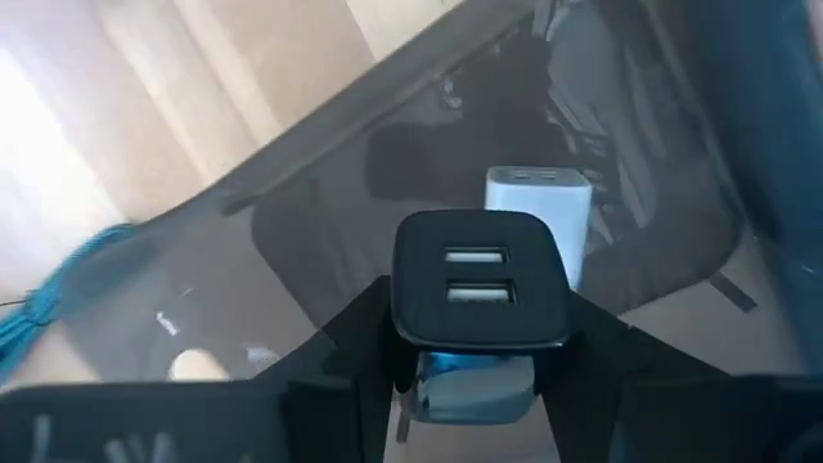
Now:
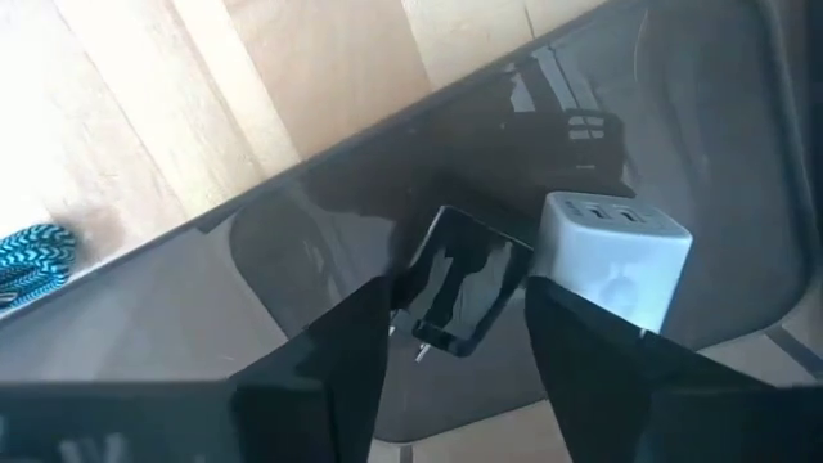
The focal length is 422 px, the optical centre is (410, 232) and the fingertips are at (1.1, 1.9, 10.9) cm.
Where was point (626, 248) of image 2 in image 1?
[540, 197]
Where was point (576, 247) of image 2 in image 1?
[504, 200]
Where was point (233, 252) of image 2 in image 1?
[254, 238]
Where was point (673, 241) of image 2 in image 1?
[574, 189]
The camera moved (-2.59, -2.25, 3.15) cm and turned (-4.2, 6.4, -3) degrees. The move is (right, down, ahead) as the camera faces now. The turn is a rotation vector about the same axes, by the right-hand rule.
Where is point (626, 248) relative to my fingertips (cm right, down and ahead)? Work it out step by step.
Match in image 1: (540, 197)
Lens distortion: small
Corrected for the turn = (540, 197) rotated by (4.2, -6.4, 3) degrees = (493, 173)
Shift in x = 493 − 626 = -133 px
Pixels from centre = 493 − 410 = 83 px
Depth = (focal length × move right − pixels from centre × move ahead) / shift = (422 × (-2.59) − 83 × 3.15) / (-133) = (-1092.98 − 261.45) / (-133) = -1354.43 / (-133) = 10.2 cm
Right of the camera = (x − centre x) × depth / focal length = (626 − 410) × 10.2 / 422 = 5.2 cm
Down from the camera = (y − centre y) × depth / focal length = (248 − 232) × 10.2 / 422 = 0.4 cm
From the fingertips = (right, down, depth) − fingertips = (5.2, 0.4, 10.2) − (1.1, 1.9, 10.9) = (4.1, -1.5, -0.7) cm
Between the fingers? maybe
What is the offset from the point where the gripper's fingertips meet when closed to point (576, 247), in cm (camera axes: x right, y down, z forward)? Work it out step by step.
Match in image 1: (504, 200)
Lens distortion: small
Corrected for the turn = (504, 200) rotated by (4.2, -6.4, 3) degrees = (458, 173)
Shift in x = 458 − 576 = -118 px
Pixels from centre = 458 − 410 = 48 px
Depth = (focal length × move right − pixels from centre × move ahead) / shift = (422 × (-2.59) − 48 × 3.15) / (-118) = (-1092.98 − 151.2) / (-118) = -1244.18 / (-118) = 10.5 cm
Right of the camera = (x − centre x) × depth / focal length = (576 − 410) × 10.5 / 422 = 4.1 cm
Down from the camera = (y − centre y) × depth / focal length = (247 − 232) × 10.5 / 422 = 0.4 cm
From the fingertips = (right, down, depth) − fingertips = (4.1, 0.4, 10.5) − (1.1, 1.9, 10.9) = (3.0, -1.5, -0.4) cm
Between the fingers? maybe
